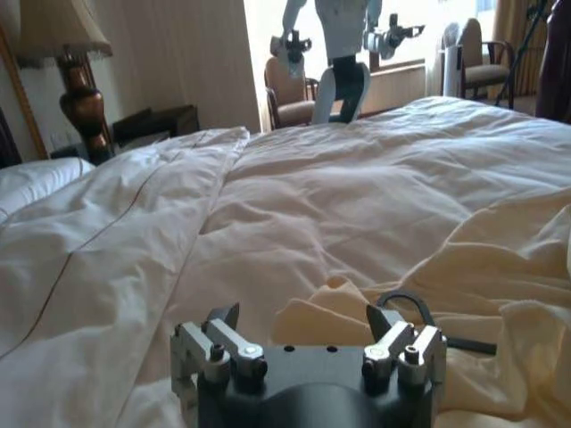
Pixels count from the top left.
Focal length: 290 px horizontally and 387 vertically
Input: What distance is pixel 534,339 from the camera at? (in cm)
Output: 27.2
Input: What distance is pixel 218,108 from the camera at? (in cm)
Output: 306.8
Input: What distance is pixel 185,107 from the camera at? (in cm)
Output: 297.8
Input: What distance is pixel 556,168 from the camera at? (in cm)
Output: 58.8
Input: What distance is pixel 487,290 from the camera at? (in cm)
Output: 36.9
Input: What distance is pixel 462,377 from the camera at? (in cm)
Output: 26.3
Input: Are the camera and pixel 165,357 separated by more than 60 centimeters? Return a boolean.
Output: false
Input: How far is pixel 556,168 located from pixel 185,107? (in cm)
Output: 298.9
